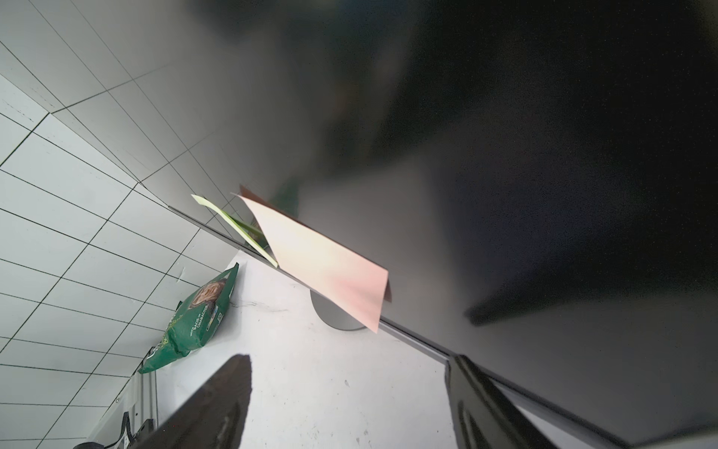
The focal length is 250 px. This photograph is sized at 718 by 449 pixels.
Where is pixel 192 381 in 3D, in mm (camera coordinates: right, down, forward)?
(-335, 313, 536)

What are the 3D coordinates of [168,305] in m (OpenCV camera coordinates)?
(-0.509, 0.212, 0.705)

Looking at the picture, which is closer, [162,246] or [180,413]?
[180,413]

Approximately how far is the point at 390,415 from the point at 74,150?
73.8 cm

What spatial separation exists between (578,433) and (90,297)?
86.2cm

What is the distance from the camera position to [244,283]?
0.615 m

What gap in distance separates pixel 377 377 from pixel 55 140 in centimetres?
72.2

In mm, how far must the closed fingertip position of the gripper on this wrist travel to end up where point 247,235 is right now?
122

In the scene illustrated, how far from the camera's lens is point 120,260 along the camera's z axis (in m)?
0.608

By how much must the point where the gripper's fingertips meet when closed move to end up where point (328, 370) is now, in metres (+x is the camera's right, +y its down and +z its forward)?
(-0.032, 0.151, 0.279)

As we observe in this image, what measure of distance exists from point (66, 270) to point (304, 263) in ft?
2.394

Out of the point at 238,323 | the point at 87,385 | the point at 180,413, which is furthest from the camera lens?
the point at 87,385

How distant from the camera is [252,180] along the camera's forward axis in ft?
0.335

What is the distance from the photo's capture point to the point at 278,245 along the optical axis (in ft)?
0.471

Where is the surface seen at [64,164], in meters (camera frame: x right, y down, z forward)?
(-0.578, -0.114, 0.508)

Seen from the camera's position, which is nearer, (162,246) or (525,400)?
(525,400)

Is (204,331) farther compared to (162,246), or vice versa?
(162,246)

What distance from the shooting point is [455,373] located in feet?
0.312

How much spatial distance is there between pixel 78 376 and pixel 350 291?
2.916 ft

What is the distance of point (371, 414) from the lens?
12.27 inches

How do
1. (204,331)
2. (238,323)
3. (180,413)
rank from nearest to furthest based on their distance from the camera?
(180,413) → (204,331) → (238,323)

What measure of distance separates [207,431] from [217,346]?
0.580m

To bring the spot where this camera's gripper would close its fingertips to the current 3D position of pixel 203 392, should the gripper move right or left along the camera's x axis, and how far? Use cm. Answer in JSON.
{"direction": "left", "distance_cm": 4.1}

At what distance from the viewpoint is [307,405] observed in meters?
0.365

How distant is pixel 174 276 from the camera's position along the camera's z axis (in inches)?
27.37

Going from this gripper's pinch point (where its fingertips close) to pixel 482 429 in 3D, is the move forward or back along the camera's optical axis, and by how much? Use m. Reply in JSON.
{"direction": "back", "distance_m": 0.018}

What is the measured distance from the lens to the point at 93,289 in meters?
0.591
